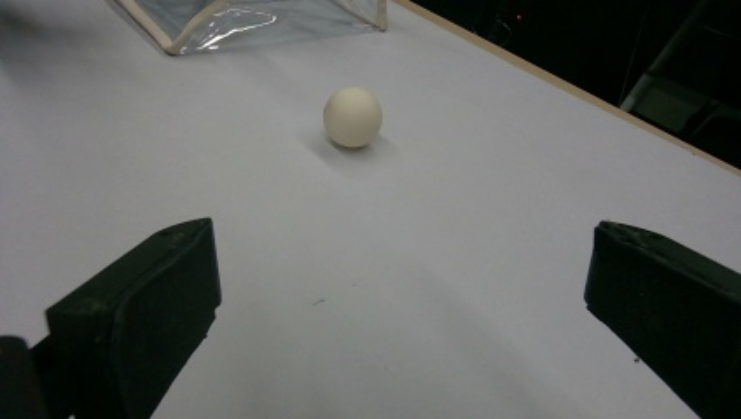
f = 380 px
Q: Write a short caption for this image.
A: A robot gripper's open fingers face a pale ball on a white table.
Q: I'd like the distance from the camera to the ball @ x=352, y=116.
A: 0.239 m.
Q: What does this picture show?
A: A small cream-coloured ball sits on a white tabletop in front of two dark gripper fingers, with a clear plastic item with beige edging at the top.
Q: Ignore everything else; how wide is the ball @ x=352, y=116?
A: 0.037 m.
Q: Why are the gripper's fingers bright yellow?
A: They aren't yellow; they're black.
